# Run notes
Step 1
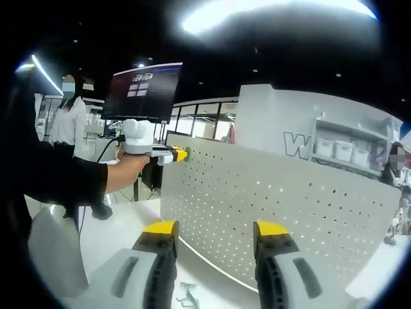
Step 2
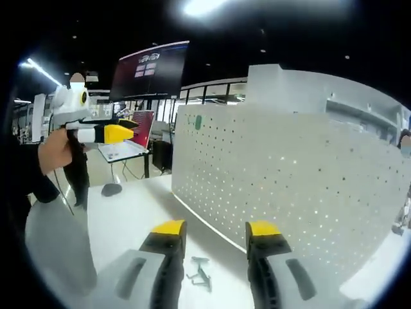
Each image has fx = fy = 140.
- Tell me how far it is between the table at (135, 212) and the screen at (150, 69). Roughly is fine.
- about 720 mm
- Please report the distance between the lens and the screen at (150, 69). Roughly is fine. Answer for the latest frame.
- about 588 mm
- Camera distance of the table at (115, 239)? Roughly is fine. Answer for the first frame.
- about 315 mm
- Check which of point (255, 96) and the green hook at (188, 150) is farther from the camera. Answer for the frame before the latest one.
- point (255, 96)
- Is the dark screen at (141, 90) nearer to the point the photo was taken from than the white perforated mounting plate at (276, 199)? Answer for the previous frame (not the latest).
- no
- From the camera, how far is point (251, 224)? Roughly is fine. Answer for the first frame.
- about 264 mm
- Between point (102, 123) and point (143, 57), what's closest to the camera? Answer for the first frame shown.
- point (143, 57)
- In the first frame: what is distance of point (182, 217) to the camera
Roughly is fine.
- about 420 mm
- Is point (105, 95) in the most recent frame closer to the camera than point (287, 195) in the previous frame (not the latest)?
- no
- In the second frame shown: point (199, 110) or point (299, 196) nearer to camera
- point (299, 196)
